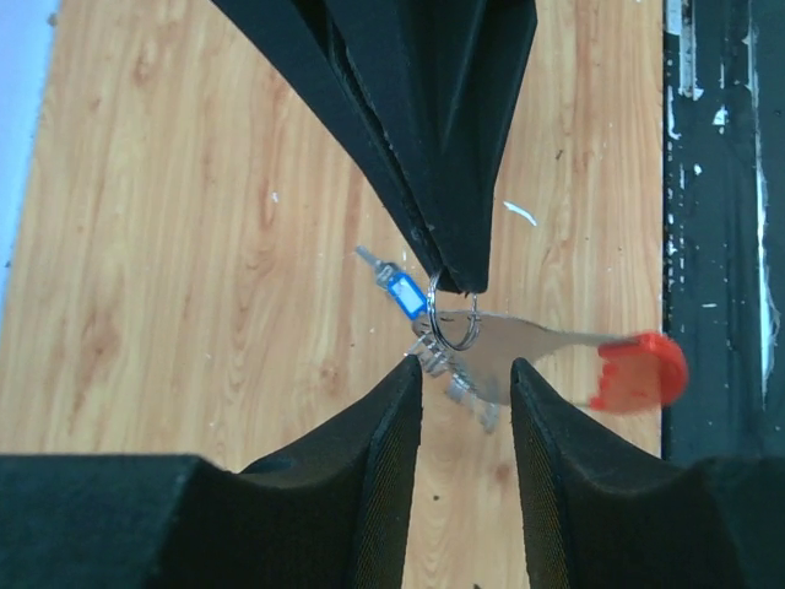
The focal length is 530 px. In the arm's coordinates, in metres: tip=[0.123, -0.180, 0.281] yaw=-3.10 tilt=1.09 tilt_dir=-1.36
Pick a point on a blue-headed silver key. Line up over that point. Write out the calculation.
Blue-headed silver key: at (395, 281)
Spot straight below the gripper: (573, 389)
Offset right in the image: about -0.147 m
Offset up in the image: about 0.089 m
Image right, in the arm's axes = (cos(yaw), sin(yaw)) = (cos(-3.10), sin(-3.10)) = (-0.999, -0.042)
Image up, in the arm's axes = (-sin(yaw), cos(yaw)) = (0.042, -0.999)
Move = offset right * image right + offset up * image up = -0.147 * (-0.999, -0.042) + 0.089 * (0.042, -0.999) = (0.151, -0.083) m
New position = tip + move = (0.123, -0.180) + (0.151, -0.083) = (0.274, -0.263) m
Distance to move = sqrt(0.151^2 + (-0.083)^2) = 0.172 m
Lined up before the move (within 0.02 m)? 0.172 >= 0.02, so no
